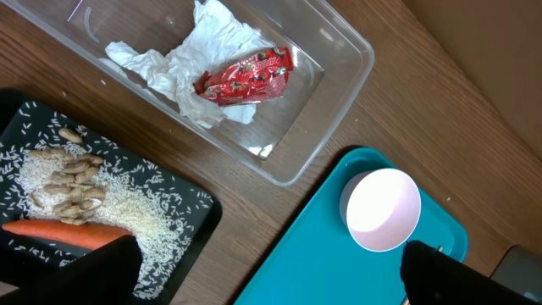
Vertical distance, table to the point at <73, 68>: 0 mm.
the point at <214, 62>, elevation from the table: 24 mm.
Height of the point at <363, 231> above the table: 20 mm.
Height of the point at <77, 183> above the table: 16 mm.
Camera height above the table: 373 mm.
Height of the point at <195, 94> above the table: 59 mm.
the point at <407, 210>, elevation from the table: 38 mm.
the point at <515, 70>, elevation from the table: 69 mm.
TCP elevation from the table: 285 mm.
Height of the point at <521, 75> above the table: 73 mm.
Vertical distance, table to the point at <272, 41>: 0 mm.
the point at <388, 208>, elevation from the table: 20 mm.
